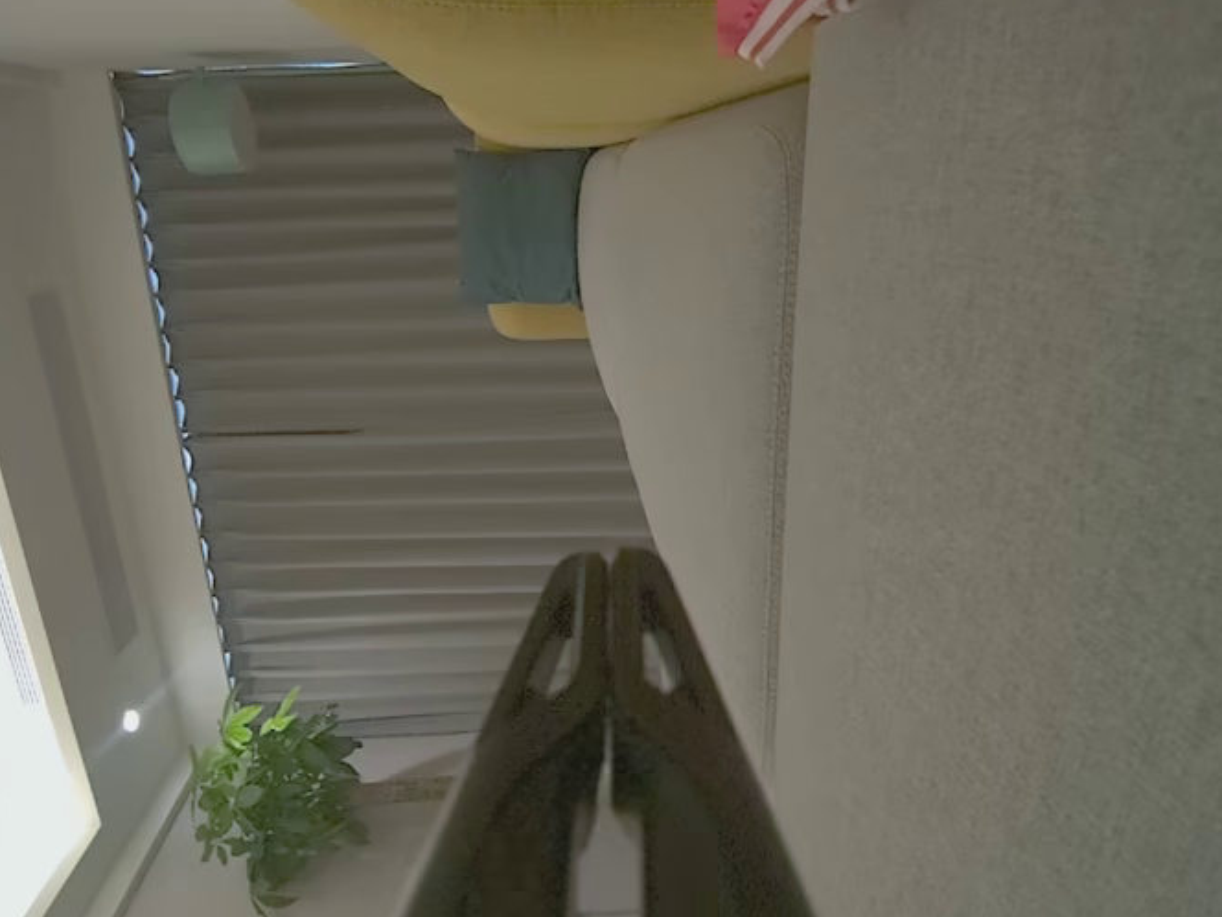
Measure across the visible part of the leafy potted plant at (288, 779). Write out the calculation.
True size ≈ 69.0 cm
Opposite edges: (203, 851), (343, 735)
Apparent size = √((343 − 203)² + (851 − 735)²) = 182 px
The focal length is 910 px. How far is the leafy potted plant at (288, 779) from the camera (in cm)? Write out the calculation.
Depth = focal length × true size / apparent size = 910 × 69.0 / 182 = 345.0 cm
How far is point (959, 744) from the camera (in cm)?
24.1
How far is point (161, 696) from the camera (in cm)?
424.0
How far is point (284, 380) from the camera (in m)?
3.87
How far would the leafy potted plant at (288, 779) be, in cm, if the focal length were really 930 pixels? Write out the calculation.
Depth = focal length × true size / apparent size = 930 × 69.0 / 182 = 352.6 cm
